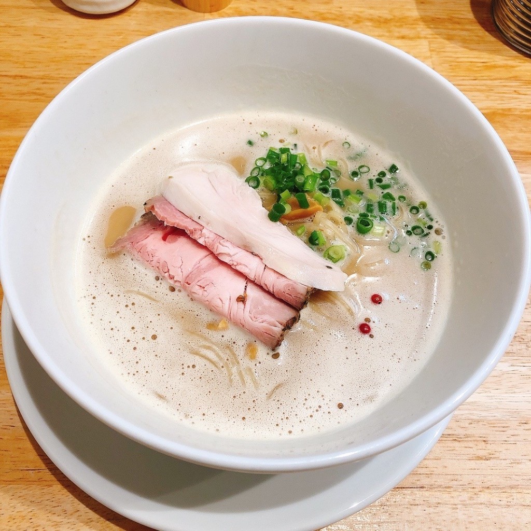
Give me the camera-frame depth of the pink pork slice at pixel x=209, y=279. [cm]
28.3 cm

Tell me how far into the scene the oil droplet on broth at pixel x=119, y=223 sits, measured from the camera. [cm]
30.4 cm

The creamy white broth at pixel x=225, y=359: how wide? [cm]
14.3 cm

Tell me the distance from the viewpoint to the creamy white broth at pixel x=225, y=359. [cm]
27.4 cm

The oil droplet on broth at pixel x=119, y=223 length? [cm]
2.0 cm

